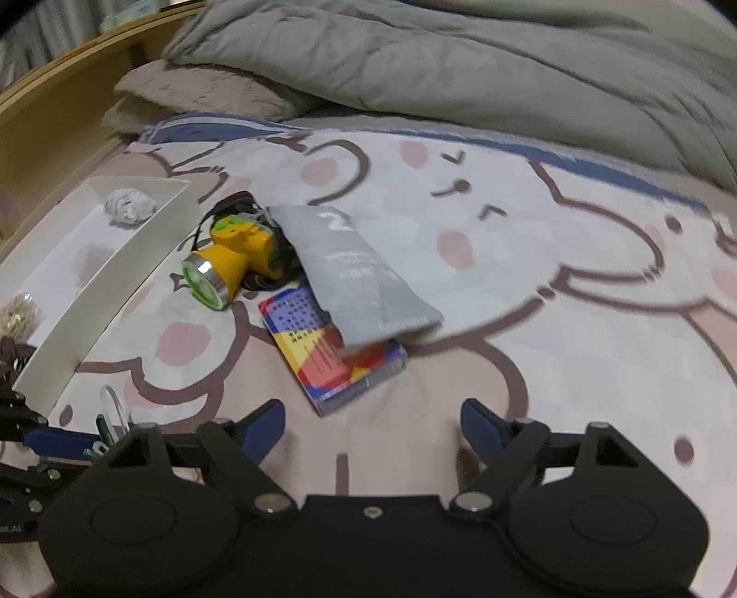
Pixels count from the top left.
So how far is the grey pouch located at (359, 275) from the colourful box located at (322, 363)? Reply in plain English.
That's roughly 5.4 cm.
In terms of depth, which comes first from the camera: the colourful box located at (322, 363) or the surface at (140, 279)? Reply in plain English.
The colourful box located at (322, 363).
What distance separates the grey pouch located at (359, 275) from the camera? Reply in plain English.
It's about 19.7 cm away.
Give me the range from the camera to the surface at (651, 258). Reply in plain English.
Roughly 23.7 cm.
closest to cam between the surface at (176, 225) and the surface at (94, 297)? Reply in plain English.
It's the surface at (94, 297).
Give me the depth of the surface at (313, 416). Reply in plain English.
The depth is 18.5 cm.
